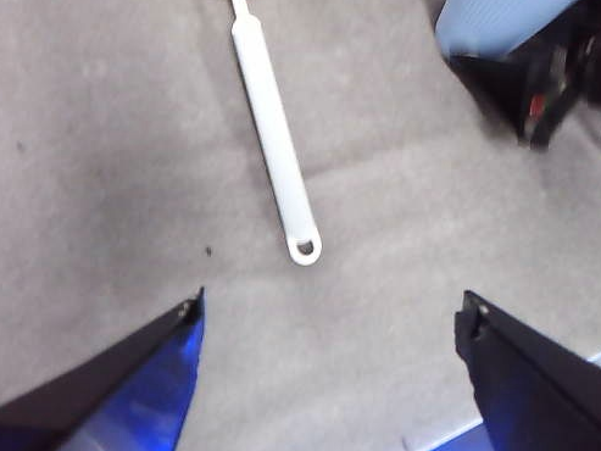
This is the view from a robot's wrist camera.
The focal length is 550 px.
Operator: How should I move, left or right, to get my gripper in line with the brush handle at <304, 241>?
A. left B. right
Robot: A
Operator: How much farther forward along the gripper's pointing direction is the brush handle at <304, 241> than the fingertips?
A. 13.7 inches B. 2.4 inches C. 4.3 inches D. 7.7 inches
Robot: D
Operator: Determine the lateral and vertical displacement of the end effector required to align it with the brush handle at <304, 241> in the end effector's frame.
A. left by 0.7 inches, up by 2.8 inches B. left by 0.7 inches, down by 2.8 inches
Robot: B
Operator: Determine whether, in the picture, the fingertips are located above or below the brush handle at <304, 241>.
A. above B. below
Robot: B
